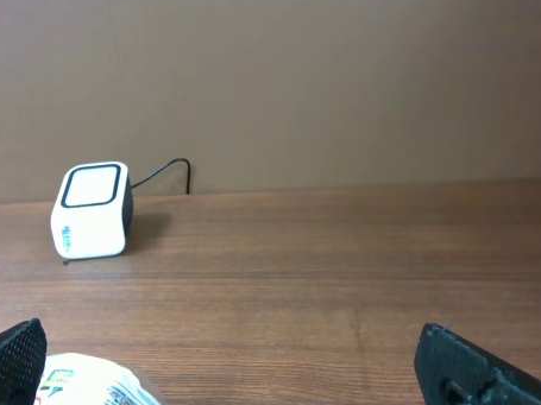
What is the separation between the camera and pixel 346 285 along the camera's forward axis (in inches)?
16.13

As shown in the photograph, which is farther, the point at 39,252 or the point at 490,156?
the point at 490,156

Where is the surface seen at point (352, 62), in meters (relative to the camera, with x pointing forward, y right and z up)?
(0.550, 0.113, 0.196)

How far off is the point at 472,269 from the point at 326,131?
274 mm

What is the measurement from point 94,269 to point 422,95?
50.5cm

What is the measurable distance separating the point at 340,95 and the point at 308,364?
1.270 ft

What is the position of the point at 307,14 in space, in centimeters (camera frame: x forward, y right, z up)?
(52.1, 4.9, 25.2)

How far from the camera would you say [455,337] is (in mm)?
86

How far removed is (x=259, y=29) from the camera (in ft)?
1.728

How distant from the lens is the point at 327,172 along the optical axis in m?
0.623

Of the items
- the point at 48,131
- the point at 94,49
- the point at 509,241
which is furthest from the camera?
the point at 48,131

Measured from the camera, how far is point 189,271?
43.8 centimetres

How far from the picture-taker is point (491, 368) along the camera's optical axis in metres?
0.074

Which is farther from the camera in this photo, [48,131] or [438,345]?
[48,131]

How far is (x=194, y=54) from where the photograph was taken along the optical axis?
539 mm

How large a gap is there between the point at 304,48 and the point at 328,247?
0.277 meters

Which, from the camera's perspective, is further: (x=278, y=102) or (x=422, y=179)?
(x=422, y=179)

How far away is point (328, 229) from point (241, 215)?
126mm

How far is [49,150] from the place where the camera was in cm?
59.7

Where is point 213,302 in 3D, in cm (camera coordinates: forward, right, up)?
(39.0, -5.9, -10.2)

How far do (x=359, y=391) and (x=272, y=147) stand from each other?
15.20 inches

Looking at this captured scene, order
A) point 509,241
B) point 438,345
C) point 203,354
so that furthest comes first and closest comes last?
1. point 509,241
2. point 203,354
3. point 438,345

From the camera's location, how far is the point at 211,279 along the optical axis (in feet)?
1.389
